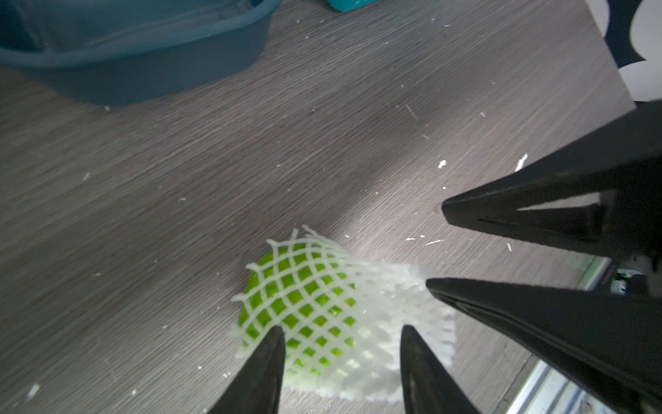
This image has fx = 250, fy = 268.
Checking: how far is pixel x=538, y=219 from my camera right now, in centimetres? It's 11 cm away.
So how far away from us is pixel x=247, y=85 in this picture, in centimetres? Depth: 19 cm.
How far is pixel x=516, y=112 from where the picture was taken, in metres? Depth: 0.28 m.
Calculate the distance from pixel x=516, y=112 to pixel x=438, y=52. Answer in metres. I'd say 0.12 m.
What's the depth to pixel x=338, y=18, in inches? The depth is 9 in.
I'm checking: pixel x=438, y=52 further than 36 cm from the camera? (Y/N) N.
